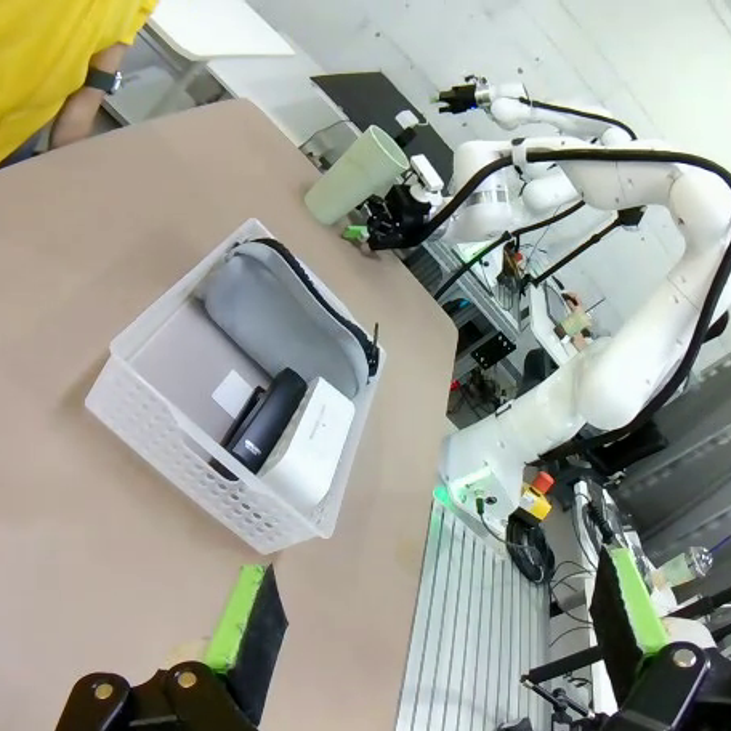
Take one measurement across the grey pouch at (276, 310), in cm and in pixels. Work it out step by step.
Actual span: about 18.1 cm
Endpoints: (226, 260), (357, 392)
Span in pixels = sqrt((357 - 226)^2 + (392 - 260)^2) = 186 px
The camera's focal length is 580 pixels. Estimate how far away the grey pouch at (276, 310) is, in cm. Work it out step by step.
Distance = focal length * actual span / span in pixels = 580 * 18.1 / 186 = 56.4 cm
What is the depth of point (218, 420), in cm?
50.6
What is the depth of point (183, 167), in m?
0.664
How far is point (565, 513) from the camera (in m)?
1.229
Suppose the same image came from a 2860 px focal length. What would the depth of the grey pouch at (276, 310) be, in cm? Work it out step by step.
Distance = focal length * actual span / span in pixels = 2860 * 18.1 / 186 = 278.3 cm
